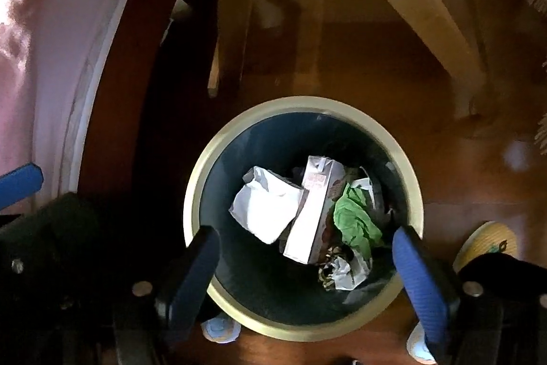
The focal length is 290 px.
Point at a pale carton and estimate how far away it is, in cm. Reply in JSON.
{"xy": [313, 210], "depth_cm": 34.7}
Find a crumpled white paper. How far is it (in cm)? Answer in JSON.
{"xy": [265, 205], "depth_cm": 34.4}
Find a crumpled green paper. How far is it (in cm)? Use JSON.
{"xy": [355, 220], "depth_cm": 33.4}
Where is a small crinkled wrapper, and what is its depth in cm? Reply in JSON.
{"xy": [344, 269], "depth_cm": 32.8}
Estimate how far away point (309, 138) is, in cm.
35.1
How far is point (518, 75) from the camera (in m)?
0.45
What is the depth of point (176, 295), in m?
0.07
